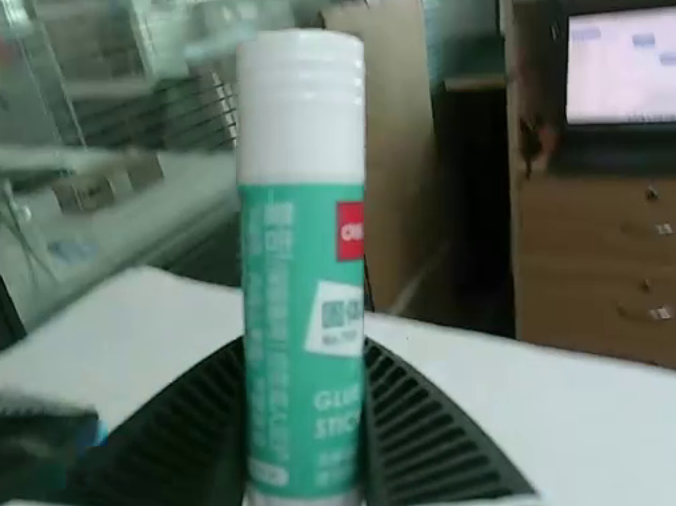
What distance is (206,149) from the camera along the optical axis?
3.969 ft

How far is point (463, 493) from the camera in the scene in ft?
0.287

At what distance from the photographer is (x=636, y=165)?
4.766 feet

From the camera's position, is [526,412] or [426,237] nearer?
[526,412]

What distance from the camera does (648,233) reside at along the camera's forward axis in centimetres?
148.6

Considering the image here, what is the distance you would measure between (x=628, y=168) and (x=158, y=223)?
109.6 centimetres

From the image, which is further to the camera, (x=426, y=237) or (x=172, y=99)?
(x=426, y=237)

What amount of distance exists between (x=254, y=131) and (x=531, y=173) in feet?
5.083

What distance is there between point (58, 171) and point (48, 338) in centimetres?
27.0

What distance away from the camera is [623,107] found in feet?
5.018

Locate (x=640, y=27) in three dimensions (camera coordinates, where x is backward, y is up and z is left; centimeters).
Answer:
(-141.9, 52.9, -70.8)

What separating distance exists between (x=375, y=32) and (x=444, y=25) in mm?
566

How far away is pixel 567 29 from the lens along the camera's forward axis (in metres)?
1.471

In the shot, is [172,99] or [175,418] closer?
[175,418]

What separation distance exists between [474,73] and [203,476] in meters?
2.147

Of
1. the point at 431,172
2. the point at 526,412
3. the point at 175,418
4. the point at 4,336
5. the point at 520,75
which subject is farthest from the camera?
the point at 431,172

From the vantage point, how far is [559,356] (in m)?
0.658

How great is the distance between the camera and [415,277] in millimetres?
2079

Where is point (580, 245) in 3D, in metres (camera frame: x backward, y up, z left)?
(-1.588, 0.019, -0.638)

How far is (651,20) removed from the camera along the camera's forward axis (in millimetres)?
1407

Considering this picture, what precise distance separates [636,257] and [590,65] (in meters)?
0.495

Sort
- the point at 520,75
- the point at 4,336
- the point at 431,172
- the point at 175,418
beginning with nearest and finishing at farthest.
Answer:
the point at 175,418 < the point at 4,336 < the point at 520,75 < the point at 431,172

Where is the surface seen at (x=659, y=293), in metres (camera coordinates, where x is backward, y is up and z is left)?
(-1.546, -0.104, -0.820)
